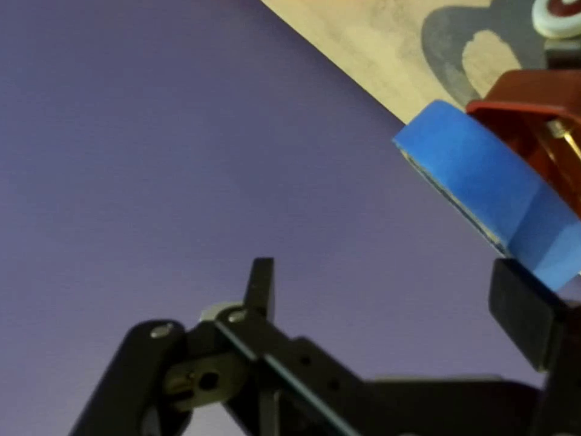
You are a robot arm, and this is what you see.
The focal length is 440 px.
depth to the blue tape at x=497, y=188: 143 mm
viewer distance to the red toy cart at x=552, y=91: 143 mm
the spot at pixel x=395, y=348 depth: 385 mm
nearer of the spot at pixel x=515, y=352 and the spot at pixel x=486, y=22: the spot at pixel x=486, y=22
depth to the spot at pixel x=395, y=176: 369 mm
